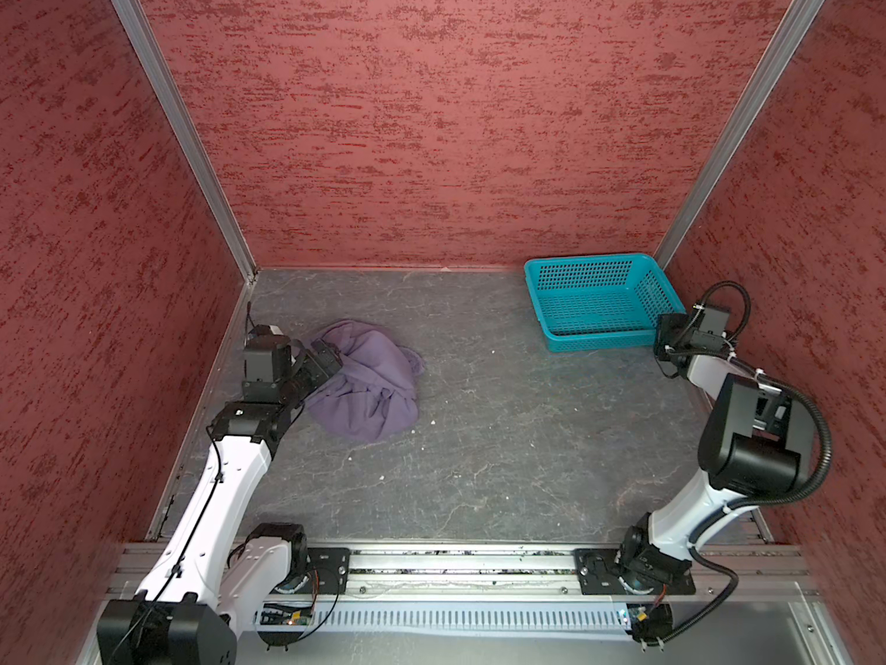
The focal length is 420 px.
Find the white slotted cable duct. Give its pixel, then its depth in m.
(611, 619), 0.715 m
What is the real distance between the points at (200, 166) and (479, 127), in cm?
64.7
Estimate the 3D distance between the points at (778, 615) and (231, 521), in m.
0.923
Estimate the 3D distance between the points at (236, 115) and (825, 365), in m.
1.232
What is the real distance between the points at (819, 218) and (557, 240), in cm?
55.0
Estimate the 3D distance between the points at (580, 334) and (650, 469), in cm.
31.1
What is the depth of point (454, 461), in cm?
88.7
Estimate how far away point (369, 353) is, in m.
0.931
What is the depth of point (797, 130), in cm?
79.2
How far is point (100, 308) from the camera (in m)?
0.714
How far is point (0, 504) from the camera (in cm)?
55.2
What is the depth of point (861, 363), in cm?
66.3
